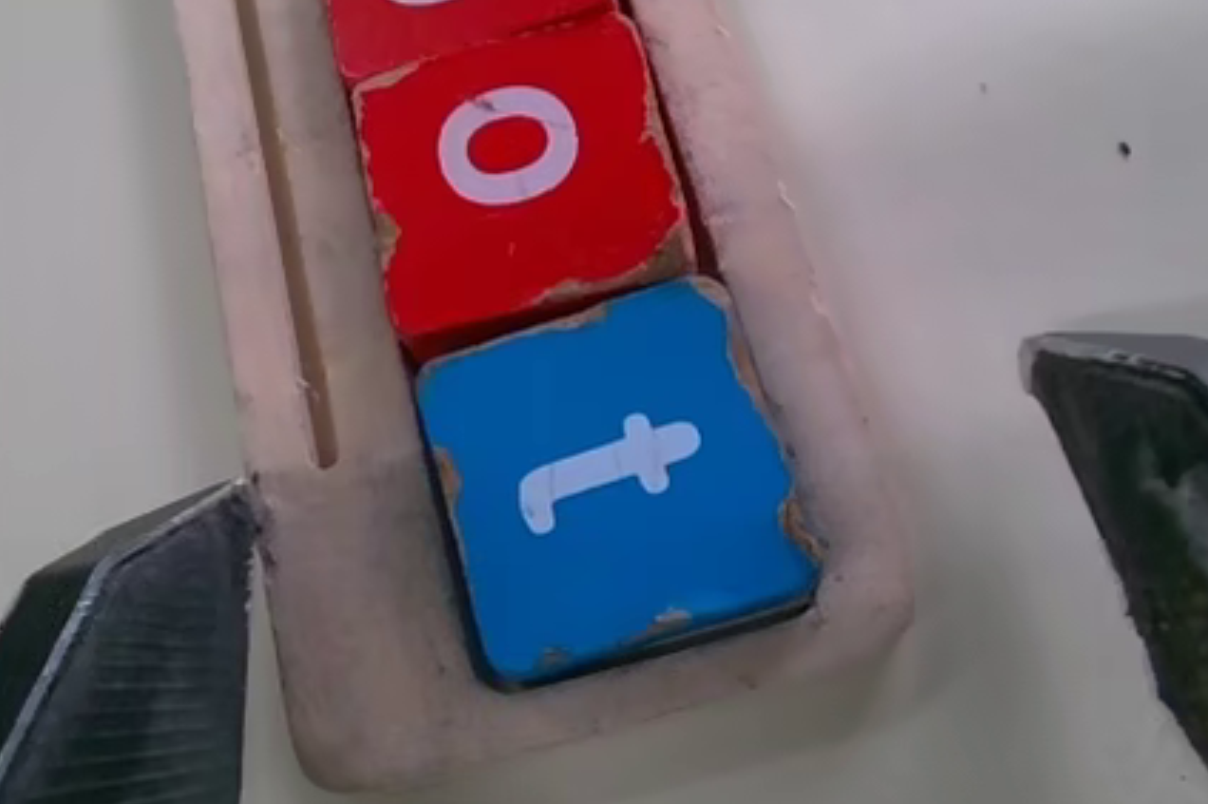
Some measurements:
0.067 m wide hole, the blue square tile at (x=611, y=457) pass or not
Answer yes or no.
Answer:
yes
